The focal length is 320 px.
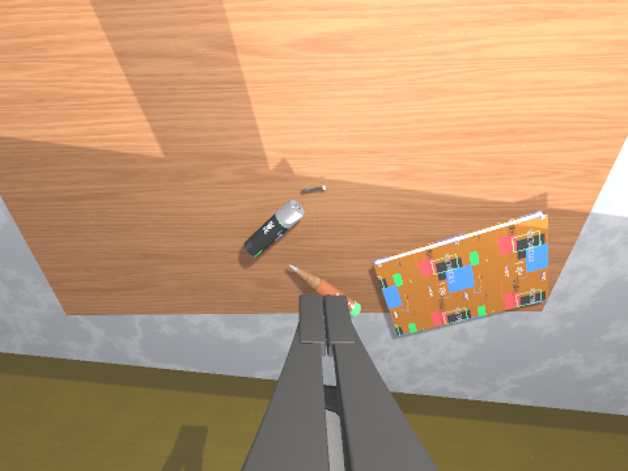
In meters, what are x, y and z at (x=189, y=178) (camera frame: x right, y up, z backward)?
(-0.122, 0.056, -0.304)

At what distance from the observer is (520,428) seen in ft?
2.295

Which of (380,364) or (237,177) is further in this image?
(380,364)

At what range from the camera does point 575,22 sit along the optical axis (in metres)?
0.252

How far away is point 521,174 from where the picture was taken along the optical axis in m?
0.313

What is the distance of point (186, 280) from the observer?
368 mm

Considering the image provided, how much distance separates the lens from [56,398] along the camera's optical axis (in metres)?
0.577

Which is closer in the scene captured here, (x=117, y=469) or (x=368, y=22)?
(x=368, y=22)

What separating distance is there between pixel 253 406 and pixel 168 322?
1.088 feet

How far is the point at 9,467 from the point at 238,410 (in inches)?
14.29

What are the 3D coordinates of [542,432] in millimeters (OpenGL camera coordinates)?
(475, -411, -701)

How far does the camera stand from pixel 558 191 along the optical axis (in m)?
0.324

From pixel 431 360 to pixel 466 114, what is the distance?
32.3 cm

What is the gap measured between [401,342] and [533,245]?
0.192 meters

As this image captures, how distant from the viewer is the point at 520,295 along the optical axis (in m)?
0.379

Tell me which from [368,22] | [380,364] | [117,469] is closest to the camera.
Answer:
[368,22]

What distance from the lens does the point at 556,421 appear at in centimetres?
72.9
